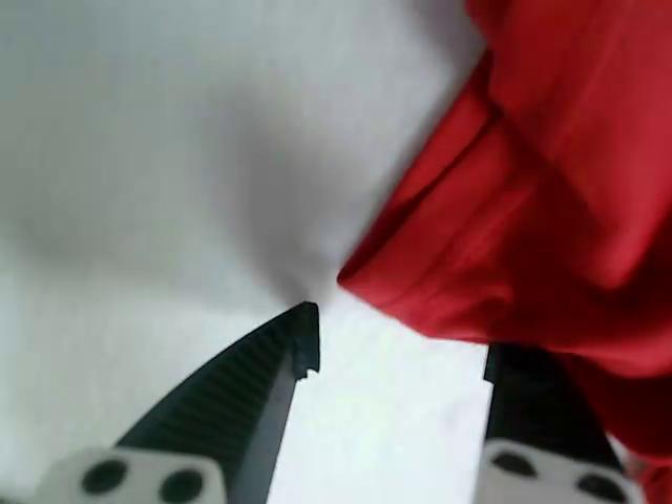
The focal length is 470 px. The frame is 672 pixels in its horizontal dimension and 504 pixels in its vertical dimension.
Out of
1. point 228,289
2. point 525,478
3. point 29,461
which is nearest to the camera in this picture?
point 525,478

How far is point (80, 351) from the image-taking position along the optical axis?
0.415ft

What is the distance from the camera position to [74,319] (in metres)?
0.122

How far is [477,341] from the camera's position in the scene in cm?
12.0

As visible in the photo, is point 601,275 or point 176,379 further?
point 176,379

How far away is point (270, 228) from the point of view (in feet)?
0.367

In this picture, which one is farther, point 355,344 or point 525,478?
point 355,344

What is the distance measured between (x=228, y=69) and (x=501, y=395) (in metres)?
0.085

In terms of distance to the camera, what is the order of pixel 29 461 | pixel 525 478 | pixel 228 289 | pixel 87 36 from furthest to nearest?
pixel 29 461, pixel 228 289, pixel 87 36, pixel 525 478

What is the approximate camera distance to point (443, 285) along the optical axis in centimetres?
11.4

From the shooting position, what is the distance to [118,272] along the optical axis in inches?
4.60

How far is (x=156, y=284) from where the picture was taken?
0.388 feet

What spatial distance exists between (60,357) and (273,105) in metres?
0.089

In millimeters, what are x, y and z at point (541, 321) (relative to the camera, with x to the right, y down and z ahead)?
(46, 16, 111)

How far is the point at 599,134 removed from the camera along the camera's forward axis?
9.7cm

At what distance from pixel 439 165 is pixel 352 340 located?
0.167 ft

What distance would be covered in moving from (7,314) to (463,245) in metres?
0.116

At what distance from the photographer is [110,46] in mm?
95

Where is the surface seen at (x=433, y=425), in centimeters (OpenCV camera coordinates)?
(2.5, 5.0, 13.7)

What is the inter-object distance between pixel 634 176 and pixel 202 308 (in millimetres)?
103

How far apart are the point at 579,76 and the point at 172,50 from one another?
0.081 metres

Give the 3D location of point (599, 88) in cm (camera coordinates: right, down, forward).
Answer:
(4.9, -3.2, 9.3)

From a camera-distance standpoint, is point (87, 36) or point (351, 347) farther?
point (351, 347)
